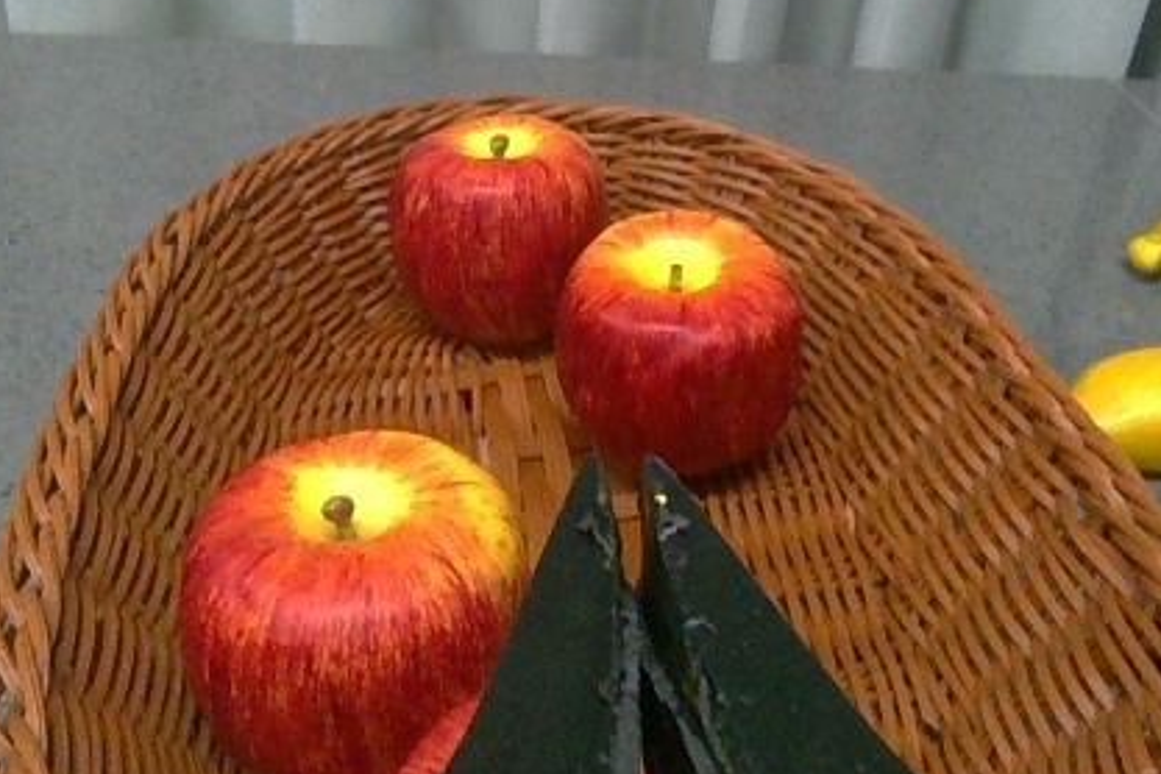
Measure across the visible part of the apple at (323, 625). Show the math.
Real size ≈ 7.0 cm
Edge pixels: (217, 735), (477, 467)
Apparent size = √((477 - 217)² + (735 - 467)²) = 373 px
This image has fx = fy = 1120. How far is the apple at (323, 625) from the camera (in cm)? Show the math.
Distance from the camera = focal length · real size / apparent size = 1120 · 7.0 / 373 = 21.0 cm
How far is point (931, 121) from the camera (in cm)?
58.5
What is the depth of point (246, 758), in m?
0.21
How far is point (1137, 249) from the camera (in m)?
0.45
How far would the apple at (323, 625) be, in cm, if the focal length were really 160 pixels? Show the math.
Distance from the camera = focal length · real size / apparent size = 160 · 7.0 / 373 = 3.0 cm
